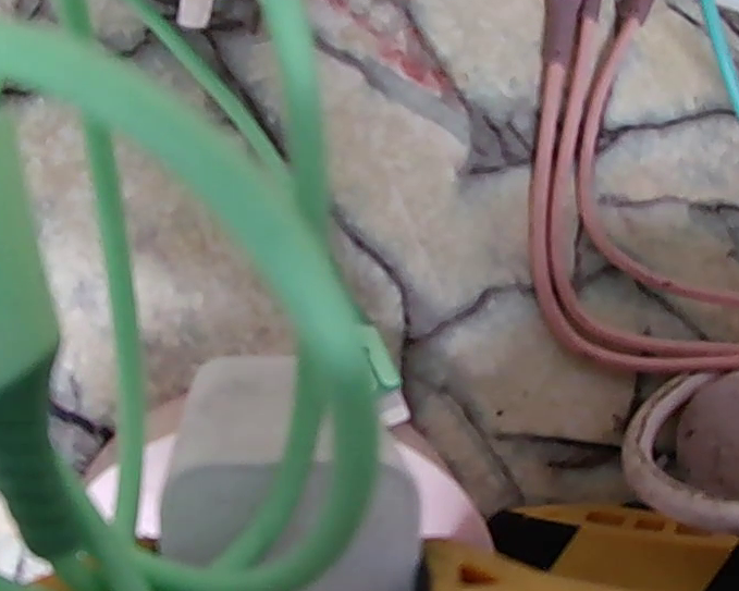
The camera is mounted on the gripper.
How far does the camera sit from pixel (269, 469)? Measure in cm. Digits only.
8.3
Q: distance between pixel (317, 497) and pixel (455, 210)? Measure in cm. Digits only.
9.9
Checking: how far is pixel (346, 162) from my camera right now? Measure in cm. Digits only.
16.1
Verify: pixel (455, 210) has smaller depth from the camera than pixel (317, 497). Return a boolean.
false
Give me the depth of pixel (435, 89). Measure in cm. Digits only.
16.3
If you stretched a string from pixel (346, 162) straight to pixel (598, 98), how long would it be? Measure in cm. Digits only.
6.6
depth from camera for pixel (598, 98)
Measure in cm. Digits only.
16.9
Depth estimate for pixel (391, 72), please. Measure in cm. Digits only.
16.1
